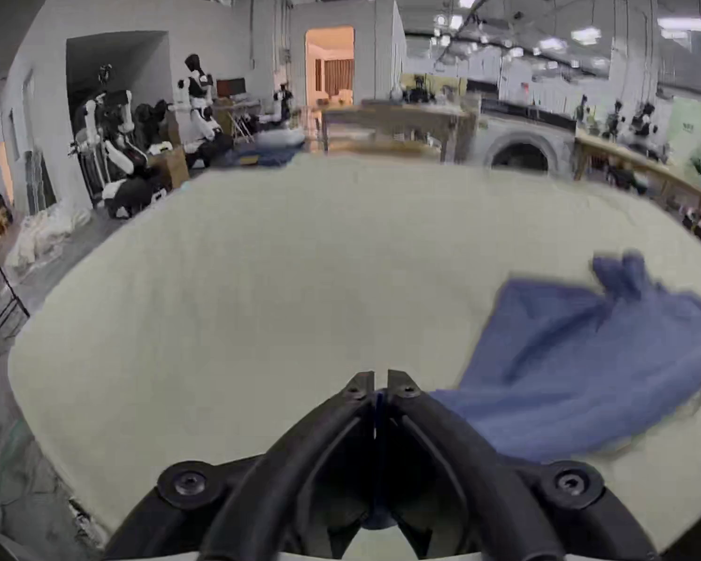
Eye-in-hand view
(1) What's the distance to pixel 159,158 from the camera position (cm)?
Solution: I'd say 205.8 cm.
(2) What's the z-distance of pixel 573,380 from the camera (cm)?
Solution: Roughly 16.7 cm from the viewpoint.
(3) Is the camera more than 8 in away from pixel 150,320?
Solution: yes
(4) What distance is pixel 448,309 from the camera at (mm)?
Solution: I'd say 313 mm.
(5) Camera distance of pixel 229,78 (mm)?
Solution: Somewhere near 3896 mm.
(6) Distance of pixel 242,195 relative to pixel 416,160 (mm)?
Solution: About 620 mm apart.
